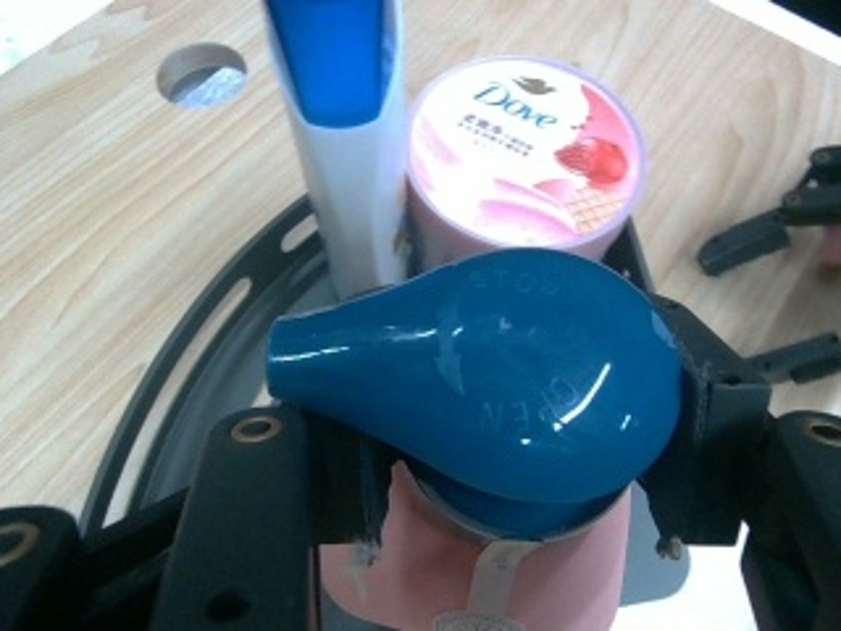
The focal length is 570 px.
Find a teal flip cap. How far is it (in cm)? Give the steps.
Position in the image: (490, 382)
Edges: (376, 290), (648, 465)
Size in the image = √((648 - 376)² + (465 - 290)²) = 323 px
Real size ≈ 4.5 cm
Depth = focal length · real size / size in the image = 570 · 4.5 / 323 = 7.9 cm
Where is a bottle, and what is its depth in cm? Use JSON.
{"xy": [477, 579], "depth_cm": 10.2}
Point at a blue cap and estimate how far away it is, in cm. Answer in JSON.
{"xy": [337, 119], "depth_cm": 14.5}
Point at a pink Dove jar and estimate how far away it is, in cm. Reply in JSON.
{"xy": [526, 159], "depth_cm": 22.0}
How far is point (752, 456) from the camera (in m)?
0.078
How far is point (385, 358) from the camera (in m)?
0.077
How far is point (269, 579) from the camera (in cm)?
5.1
